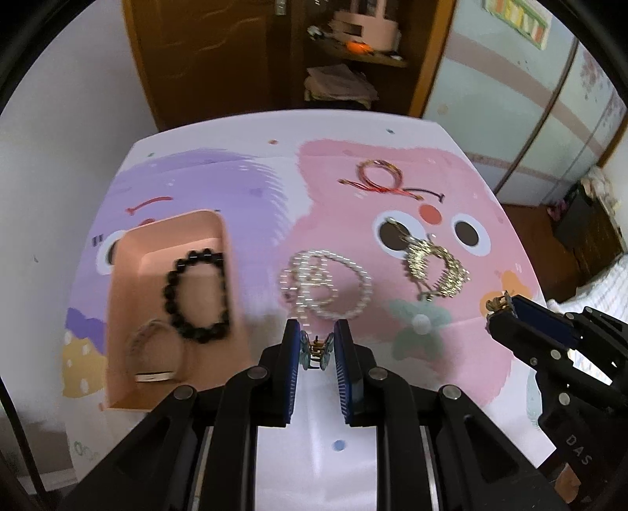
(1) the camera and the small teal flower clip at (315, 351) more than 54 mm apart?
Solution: Yes
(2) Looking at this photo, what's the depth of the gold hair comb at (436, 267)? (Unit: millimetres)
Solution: ~245 mm
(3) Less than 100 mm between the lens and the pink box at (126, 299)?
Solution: No
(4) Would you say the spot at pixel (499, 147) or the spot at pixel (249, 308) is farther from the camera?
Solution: The spot at pixel (499, 147)
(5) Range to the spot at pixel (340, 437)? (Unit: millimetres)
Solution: ~165 mm
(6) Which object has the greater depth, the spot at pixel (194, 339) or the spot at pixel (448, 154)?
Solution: The spot at pixel (448, 154)
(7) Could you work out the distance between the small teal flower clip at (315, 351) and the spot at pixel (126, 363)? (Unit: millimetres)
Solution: ~182 mm
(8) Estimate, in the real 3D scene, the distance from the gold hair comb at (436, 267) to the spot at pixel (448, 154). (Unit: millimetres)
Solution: ~265 mm
